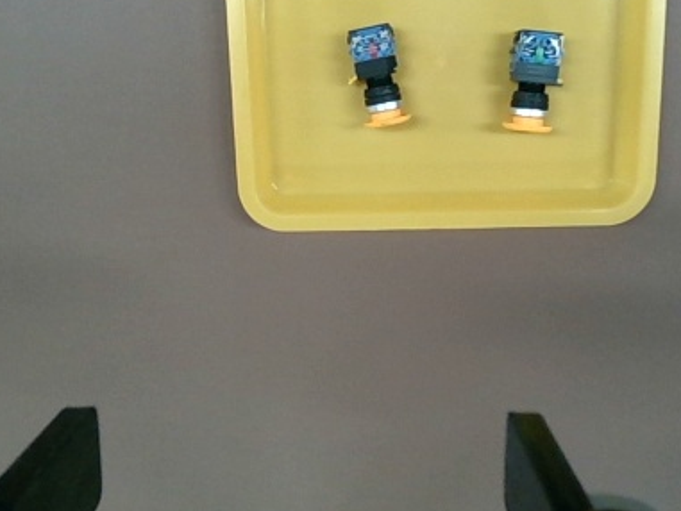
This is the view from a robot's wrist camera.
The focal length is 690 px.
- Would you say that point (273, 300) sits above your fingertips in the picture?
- Yes.
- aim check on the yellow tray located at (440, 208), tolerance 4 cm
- no
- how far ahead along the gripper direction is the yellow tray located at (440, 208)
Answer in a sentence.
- Along the gripper's pointing direction, the yellow tray located at (440, 208) lies ahead of the fingertips by 40.1 cm.
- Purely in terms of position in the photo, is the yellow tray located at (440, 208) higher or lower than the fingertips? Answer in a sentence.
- In the photo, the yellow tray located at (440, 208) appears higher than the fingertips.
